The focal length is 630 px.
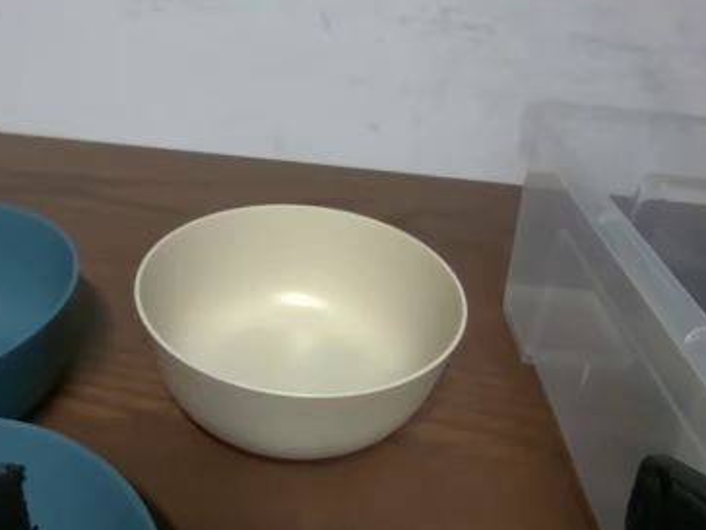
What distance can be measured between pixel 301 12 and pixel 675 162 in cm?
32.4

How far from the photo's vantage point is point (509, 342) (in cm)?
40.9

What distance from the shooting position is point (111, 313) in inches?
15.19

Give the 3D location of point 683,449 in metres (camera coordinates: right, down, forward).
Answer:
(0.108, 0.060, 0.210)

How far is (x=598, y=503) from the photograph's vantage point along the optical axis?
0.962 feet

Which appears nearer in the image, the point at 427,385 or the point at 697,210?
the point at 427,385

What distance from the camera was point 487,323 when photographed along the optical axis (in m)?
0.423

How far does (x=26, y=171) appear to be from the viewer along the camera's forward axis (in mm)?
538

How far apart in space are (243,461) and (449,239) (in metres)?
0.279

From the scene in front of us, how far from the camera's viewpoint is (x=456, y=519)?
11.39 inches

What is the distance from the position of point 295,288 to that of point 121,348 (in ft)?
0.365

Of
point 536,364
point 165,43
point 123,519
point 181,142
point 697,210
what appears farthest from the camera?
point 181,142

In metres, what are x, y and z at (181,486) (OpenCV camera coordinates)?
(-0.079, 0.102, 0.285)

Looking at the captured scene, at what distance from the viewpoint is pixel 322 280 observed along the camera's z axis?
39.8 cm

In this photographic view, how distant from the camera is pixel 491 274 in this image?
47.8cm

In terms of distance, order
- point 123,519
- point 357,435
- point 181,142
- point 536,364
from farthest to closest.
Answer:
1. point 181,142
2. point 536,364
3. point 357,435
4. point 123,519

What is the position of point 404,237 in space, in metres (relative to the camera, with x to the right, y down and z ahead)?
(0.029, -0.016, 0.369)

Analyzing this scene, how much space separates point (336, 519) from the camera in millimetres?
281

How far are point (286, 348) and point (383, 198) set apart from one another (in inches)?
9.17

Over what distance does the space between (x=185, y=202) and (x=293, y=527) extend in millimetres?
320

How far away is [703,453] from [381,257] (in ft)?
0.692

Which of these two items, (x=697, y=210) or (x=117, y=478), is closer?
(x=117, y=478)

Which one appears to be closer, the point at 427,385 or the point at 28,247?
the point at 427,385
